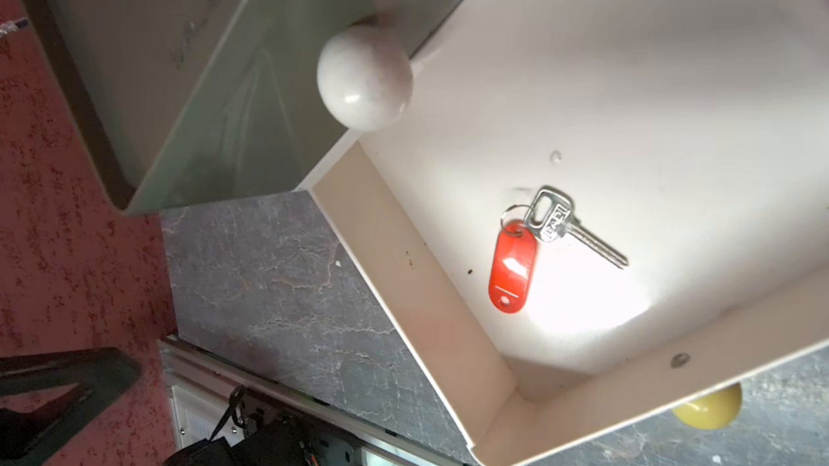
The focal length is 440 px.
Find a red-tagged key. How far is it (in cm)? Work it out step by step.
Pixel: (518, 244)
Opposite edges: (503, 311), (521, 222)
Apparent span = sqrt((521 - 503)**2 + (311 - 222)**2) = 91 px
Physical span ~ 5.0 cm
Distance from the camera = focal length * physical span / apparent span = 440 * 5.0 / 91 = 24.2 cm
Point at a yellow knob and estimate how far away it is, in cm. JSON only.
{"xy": [711, 411], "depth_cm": 17.2}
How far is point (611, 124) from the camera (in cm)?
19.7
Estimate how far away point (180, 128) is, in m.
0.130
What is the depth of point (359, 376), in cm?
44.0
